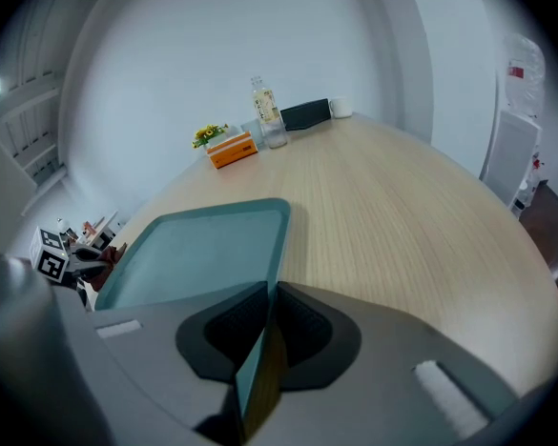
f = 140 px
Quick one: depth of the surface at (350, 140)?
30.1 centimeters
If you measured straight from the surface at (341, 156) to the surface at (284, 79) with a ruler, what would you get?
67.3 centimeters
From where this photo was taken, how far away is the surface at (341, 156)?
25.0 centimeters
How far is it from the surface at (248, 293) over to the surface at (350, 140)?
38.0 centimeters
